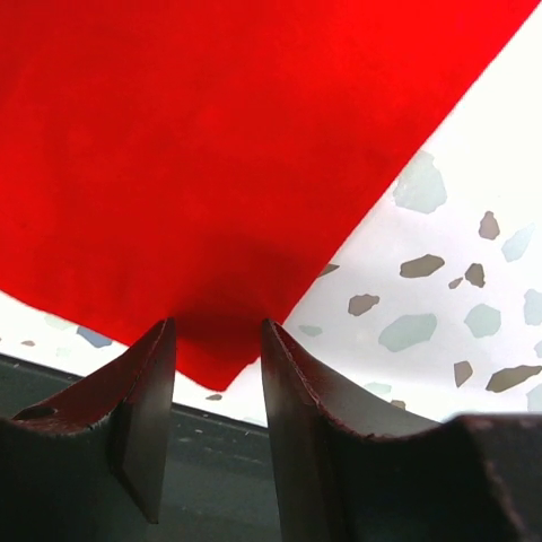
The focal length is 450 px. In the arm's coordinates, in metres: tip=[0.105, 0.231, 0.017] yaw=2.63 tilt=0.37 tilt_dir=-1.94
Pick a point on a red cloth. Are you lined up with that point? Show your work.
Red cloth: pixel (173, 158)
Where the gripper would land: (218, 318)
Offset right in the picture ≈ -0.013 m
Offset up in the picture ≈ 0.056 m
Picture right, in the arm's axes = (cos(yaw), sin(yaw)) = (cos(2.63), sin(2.63)) = (-0.872, 0.490)
Picture up, in the arm's axes = (-sin(yaw), cos(yaw)) = (-0.490, -0.872)
Move = offset right × picture right + offset up × picture up = -0.013 × (-0.872, 0.490) + 0.056 × (-0.490, -0.872) = (-0.016, -0.055) m
Target = tip + move = (0.105, 0.231) + (-0.016, -0.055) = (0.089, 0.176) m
Length of the move = √((-0.016)² + (-0.055)²) = 0.057 m
Lined up (within 0.02 m)? 0.057 ≥ 0.02, so no
